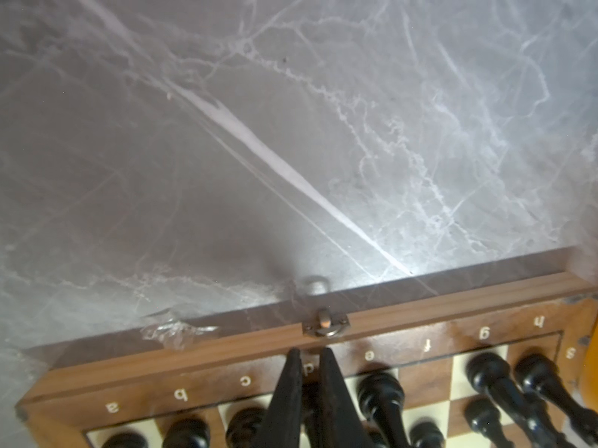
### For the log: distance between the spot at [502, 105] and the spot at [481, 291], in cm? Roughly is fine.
It comes to 8 centimeters.

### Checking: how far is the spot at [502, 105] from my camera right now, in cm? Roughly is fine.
The depth is 9 centimeters.

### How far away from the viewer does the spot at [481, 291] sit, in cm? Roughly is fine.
The camera is 11 centimeters from the spot at [481, 291].

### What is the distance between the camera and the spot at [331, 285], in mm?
109 millimeters, roughly.

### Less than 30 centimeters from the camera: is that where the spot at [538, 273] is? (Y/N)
Y.

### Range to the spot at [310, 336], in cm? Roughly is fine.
I'd say 11 centimeters.

